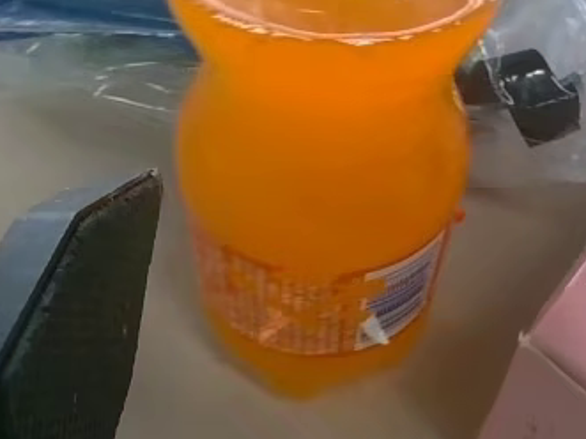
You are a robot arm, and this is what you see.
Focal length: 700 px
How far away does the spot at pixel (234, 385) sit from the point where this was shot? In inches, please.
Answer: 7.4 in.
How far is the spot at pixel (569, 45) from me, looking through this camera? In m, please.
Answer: 0.192 m.
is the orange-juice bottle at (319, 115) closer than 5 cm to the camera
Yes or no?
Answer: No.
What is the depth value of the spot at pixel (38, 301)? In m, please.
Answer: 0.067 m.
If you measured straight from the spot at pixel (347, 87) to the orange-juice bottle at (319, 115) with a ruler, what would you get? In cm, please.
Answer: 0.9 cm.
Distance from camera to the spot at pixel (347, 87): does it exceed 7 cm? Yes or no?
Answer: Yes.
